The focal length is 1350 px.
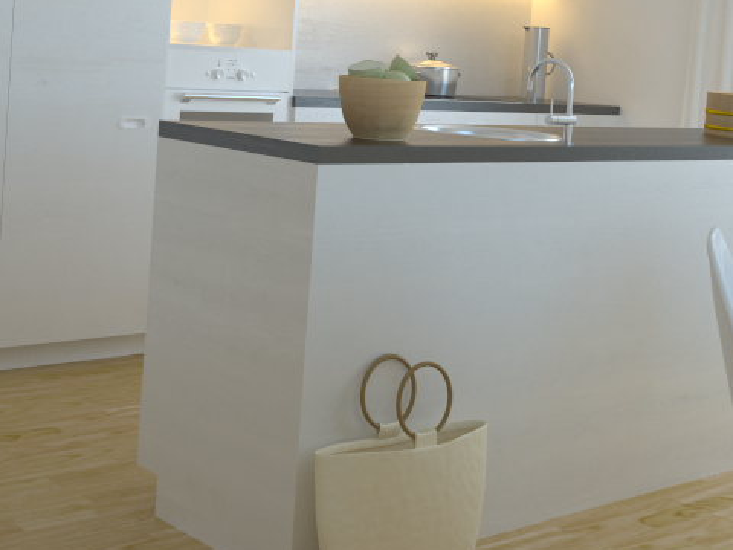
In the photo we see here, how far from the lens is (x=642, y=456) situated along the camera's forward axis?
3.79m

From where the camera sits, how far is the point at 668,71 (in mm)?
6213

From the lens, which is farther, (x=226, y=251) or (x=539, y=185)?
(x=539, y=185)

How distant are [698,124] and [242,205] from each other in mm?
3527

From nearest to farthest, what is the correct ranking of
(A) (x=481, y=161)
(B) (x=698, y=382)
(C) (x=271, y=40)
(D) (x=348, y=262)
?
1. (D) (x=348, y=262)
2. (A) (x=481, y=161)
3. (B) (x=698, y=382)
4. (C) (x=271, y=40)

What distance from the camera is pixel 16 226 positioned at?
4374mm

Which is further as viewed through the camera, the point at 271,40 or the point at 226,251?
the point at 271,40

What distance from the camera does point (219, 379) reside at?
3123mm

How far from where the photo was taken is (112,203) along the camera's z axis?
4.61 m

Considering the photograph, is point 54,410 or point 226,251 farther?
point 54,410

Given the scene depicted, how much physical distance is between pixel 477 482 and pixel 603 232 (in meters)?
0.78

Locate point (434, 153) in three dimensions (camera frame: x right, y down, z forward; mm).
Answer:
(154, -274, 3054)

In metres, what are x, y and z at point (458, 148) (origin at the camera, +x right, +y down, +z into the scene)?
(0.21, -0.29, 3.10)

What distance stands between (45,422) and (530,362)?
149 centimetres

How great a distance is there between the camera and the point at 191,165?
10.4 feet

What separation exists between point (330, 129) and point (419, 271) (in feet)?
1.62

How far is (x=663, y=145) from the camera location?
364cm

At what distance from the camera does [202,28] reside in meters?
5.05

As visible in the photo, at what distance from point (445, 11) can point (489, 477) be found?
3.46m

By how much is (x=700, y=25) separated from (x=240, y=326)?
362 cm

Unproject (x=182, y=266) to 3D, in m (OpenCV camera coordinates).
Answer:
(-0.44, -0.02, 3.21)

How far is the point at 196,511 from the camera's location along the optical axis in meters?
3.22

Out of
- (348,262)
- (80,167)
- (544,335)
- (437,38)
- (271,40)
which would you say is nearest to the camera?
(348,262)
